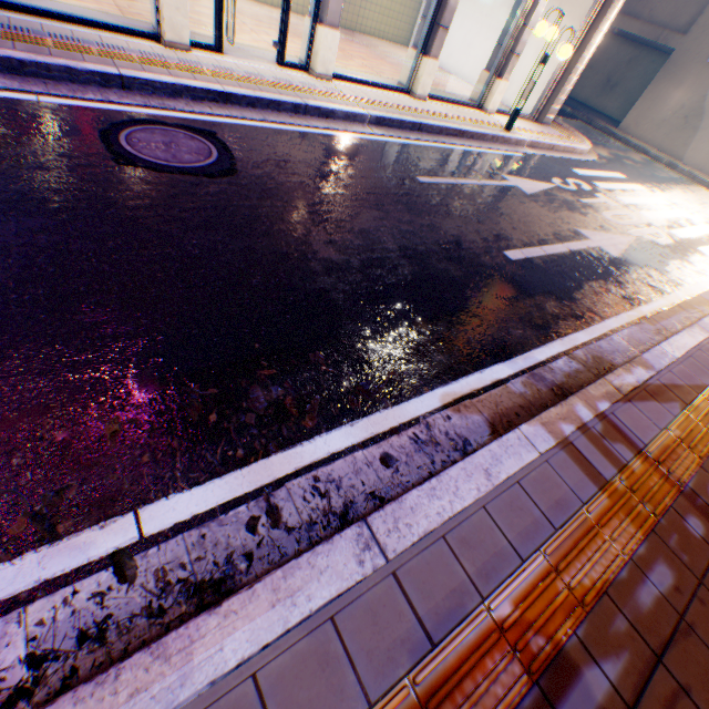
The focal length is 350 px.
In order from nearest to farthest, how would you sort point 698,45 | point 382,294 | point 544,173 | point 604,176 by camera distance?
point 382,294 → point 544,173 → point 604,176 → point 698,45

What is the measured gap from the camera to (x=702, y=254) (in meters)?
7.99

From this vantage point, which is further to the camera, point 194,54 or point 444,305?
point 194,54

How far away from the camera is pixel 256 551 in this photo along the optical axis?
5.80ft

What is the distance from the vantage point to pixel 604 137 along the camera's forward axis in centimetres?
1661

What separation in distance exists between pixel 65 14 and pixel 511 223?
24.9ft

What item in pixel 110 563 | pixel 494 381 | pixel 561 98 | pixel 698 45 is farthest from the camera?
pixel 698 45

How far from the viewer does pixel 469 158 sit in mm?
7629

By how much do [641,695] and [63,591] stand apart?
104 inches

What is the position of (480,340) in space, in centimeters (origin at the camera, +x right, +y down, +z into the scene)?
(123, -14, 347)

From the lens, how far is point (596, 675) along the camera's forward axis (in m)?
1.66

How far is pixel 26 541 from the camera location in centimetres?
156

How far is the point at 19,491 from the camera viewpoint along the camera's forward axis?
167 cm

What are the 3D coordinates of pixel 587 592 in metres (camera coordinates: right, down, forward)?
(1.25, 1.27, 1.90)

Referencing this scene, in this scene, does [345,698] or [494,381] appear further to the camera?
[494,381]

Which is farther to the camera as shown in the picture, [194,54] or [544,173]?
[544,173]

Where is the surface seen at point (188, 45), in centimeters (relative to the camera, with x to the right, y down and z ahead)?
(-284, -530, 609)

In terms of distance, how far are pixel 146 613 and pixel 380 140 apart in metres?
7.47

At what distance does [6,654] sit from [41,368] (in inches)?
54.5

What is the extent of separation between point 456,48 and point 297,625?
18.4 meters

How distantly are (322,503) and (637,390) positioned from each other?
3146 millimetres

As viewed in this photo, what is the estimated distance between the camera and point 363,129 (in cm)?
683

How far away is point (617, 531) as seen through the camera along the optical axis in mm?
2207
